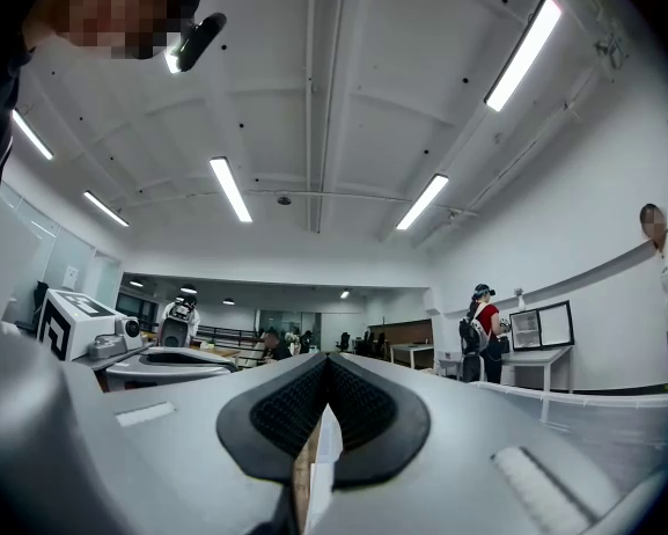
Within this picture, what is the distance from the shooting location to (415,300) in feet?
14.669

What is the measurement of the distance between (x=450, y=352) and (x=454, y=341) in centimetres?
79.3

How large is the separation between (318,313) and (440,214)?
4.298 meters

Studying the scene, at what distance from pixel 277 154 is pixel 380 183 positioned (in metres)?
1.622

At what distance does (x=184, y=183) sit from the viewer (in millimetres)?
2455

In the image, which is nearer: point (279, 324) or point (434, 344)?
point (434, 344)

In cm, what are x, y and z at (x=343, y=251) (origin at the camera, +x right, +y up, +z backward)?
(19.8, 33.1, -369.9)

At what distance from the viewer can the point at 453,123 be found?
55.41 inches

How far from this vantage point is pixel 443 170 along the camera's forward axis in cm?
189.2

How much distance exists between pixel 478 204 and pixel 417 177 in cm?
114.6

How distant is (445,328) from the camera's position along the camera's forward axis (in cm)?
327.3

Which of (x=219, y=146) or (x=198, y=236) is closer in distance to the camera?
(x=219, y=146)

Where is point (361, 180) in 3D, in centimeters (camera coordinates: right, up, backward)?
(43.7, 135.8, -252.8)

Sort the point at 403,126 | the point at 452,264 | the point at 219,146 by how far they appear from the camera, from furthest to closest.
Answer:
the point at 452,264
the point at 219,146
the point at 403,126

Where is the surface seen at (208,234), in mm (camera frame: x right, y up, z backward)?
(-2840, 743, -3420)

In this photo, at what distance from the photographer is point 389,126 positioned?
1.700m

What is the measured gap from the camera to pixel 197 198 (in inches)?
110.87

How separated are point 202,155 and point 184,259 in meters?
2.372

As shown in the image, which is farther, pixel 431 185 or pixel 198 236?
pixel 198 236

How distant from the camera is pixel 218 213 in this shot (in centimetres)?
330.0

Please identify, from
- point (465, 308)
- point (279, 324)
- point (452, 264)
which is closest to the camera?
point (465, 308)

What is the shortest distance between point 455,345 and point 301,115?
4591 millimetres

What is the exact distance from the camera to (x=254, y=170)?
93.93 inches
